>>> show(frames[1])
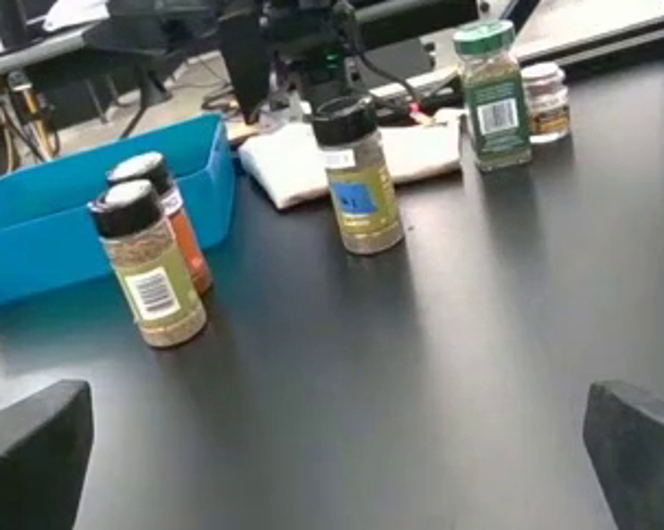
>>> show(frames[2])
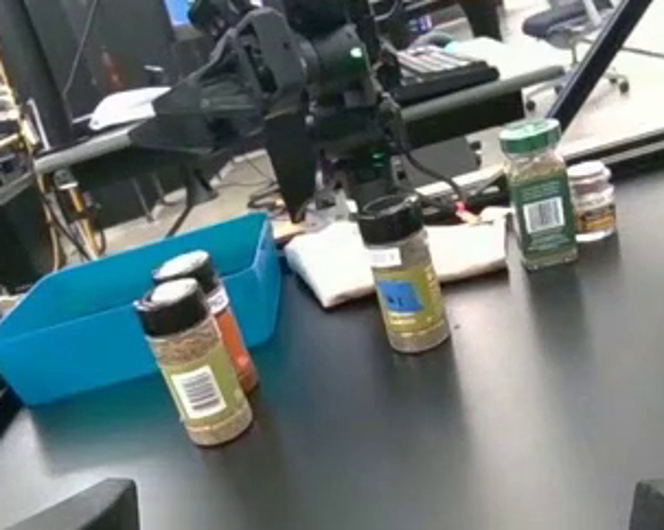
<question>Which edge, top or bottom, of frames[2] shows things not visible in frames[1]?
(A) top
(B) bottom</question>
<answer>A</answer>
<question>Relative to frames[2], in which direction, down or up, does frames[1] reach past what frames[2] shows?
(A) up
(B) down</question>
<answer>B</answer>
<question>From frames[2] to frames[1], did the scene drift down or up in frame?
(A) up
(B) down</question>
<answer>A</answer>
